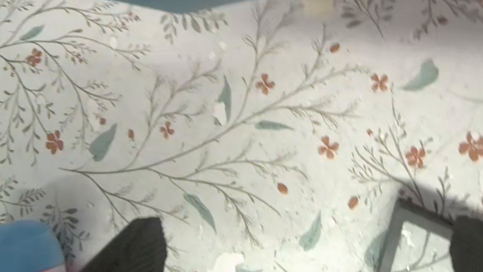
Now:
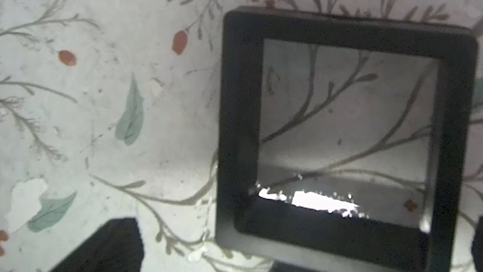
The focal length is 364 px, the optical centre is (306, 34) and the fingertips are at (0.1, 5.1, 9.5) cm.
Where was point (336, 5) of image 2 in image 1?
[445, 212]
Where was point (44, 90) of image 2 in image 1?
[261, 202]
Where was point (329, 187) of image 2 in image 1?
out of view
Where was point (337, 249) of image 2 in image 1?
out of view
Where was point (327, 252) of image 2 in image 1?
out of view
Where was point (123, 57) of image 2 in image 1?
[317, 199]
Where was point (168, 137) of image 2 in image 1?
[331, 254]
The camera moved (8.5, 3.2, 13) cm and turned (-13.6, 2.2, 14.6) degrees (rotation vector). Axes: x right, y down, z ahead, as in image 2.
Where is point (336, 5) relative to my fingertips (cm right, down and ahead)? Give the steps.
Match in image 1: (445, 212)
Lens distortion: small
Without the rotation = (445, 212) rotated by (13.6, -2.2, -14.6) degrees = (447, 79)
Parallax in x = 447 − 336 = 111 px
Pixels from centre = 447 − 306 = 141 px
Depth = (focal length × move right − pixels from centre × move ahead) ÷ parallax = (364 × 8.5 − 141 × 13) ÷ 111 = (3094 − 1833) ÷ 111 = 1261 ÷ 111 = 11.4 cm
Right of the camera = (x − centre x) × depth ÷ focal length = (336 − 306) × 11.4 ÷ 364 = 0.9 cm
Down from the camera = (y − centre y) × depth ÷ focal length = (5 − 34) × 11.4 ÷ 364 = -0.9 cm
Offset = (right, down, depth) − fingertips = (0.9, -0.9, 11.4) − (0.1, 5.1, 9.5) = (0.8, -6.0, 1.9) cm
Is that point where the fingertips would close? no
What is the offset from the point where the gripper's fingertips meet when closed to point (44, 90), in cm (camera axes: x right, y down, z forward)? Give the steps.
Match in image 1: (261, 202)
Lens distortion: small
Without the rotation = (261, 202) rotated by (13.6, -2.2, -14.6) degrees = (281, 114)
Parallax in x = 281 − 44 = 237 px
Pixels from centre = 281 − 306 = -25 px
Depth = (focal length × move right − pixels from centre × move ahead) ÷ parallax = (364 × 8.5 − (-25) × 13) ÷ 237 = (3094 − (-325)) ÷ 237 = 3419 ÷ 237 = 14.4 cm
Right of the camera = (x − centre x) × depth ÷ focal length = (44 − 306) × 14.4 ÷ 364 = -10.4 cm
Down from the camera = (y − centre y) × depth ÷ focal length = (90 − 34) × 14.4 ÷ 364 = 2.2 cm
Offset = (right, down, depth) − fingertips = (-10.4, 2.2, 14.4) − (0.1, 5.1, 9.5) = (-10.5, -2.9, 4.9) cm
Is that point where the fingertips would close? no
